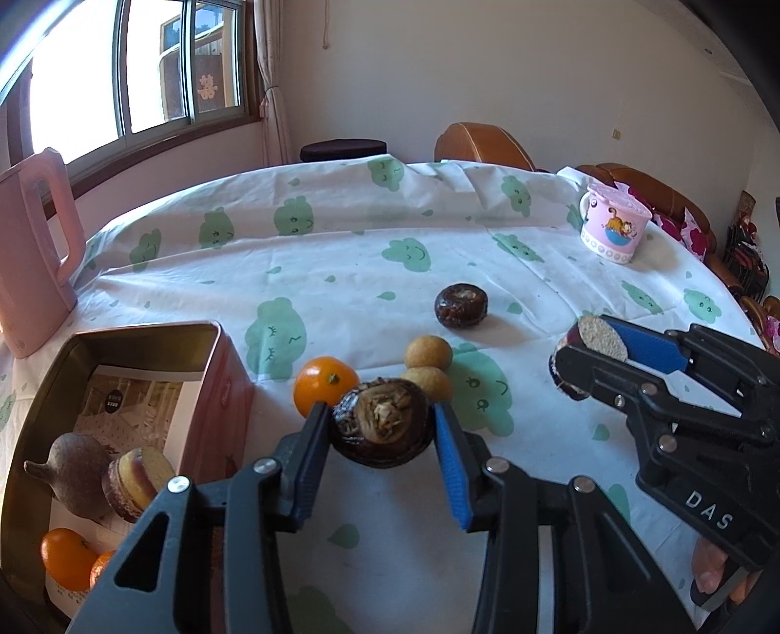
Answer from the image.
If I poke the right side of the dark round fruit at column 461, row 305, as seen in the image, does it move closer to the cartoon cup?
no
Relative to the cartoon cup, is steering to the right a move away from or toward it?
toward
